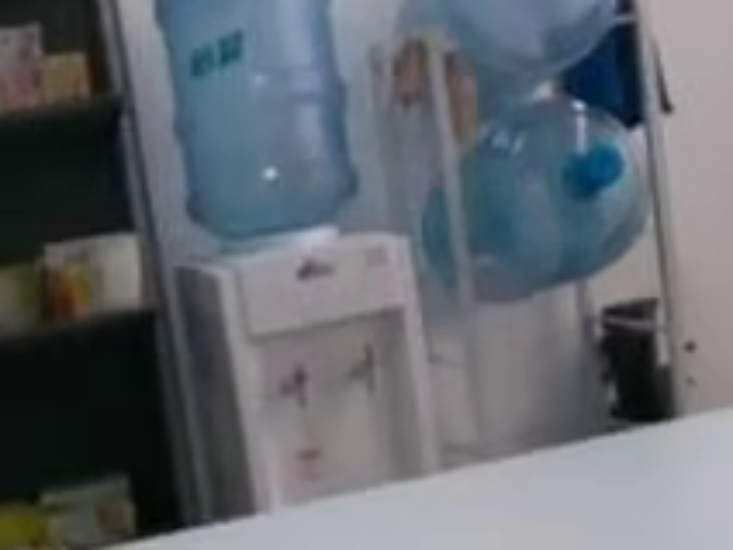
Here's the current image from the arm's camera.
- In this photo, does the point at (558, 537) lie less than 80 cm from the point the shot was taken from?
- yes
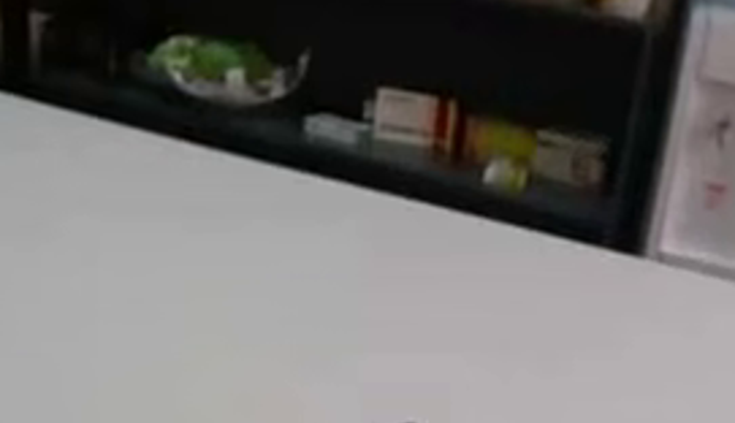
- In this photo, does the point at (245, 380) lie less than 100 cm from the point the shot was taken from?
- yes
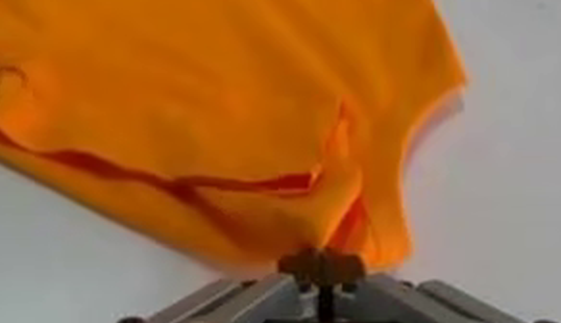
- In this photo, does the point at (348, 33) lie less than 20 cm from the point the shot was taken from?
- no
